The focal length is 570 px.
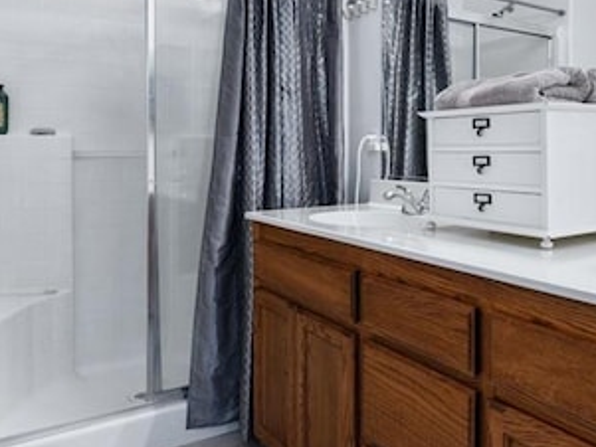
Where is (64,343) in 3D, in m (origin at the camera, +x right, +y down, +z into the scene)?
(-1.01, 0.51, 2.80)

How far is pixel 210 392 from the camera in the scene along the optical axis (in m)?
2.26

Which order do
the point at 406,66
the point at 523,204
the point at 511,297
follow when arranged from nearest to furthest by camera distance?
1. the point at 511,297
2. the point at 523,204
3. the point at 406,66

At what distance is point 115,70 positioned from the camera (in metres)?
2.75

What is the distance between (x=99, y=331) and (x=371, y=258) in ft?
6.03

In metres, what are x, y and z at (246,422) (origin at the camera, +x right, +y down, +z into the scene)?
(-0.16, 0.69, 2.18)

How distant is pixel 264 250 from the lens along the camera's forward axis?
1938mm

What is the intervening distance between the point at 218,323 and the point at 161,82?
99cm

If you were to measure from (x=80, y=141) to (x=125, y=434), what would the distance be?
1.37 m

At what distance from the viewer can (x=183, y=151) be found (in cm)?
245

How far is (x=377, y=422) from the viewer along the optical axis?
1.39 meters

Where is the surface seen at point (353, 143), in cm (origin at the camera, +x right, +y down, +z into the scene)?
(24, -35, 240)

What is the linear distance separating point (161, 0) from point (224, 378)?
4.94ft

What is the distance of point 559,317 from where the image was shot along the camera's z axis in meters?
0.90

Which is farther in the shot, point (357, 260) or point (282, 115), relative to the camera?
point (282, 115)

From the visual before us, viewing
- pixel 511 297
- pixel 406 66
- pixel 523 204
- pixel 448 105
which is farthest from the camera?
pixel 406 66

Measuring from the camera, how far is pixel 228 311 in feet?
7.39

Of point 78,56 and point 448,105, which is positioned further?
point 78,56

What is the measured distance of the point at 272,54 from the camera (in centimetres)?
217

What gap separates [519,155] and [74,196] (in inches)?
88.4

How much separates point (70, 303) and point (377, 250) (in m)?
1.95

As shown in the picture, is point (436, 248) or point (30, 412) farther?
point (30, 412)

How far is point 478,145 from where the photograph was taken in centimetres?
134
